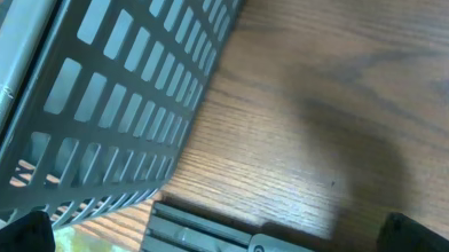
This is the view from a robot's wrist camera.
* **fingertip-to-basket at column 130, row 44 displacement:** Left 42 millimeters; up 14 millimeters; forward 116 millimeters
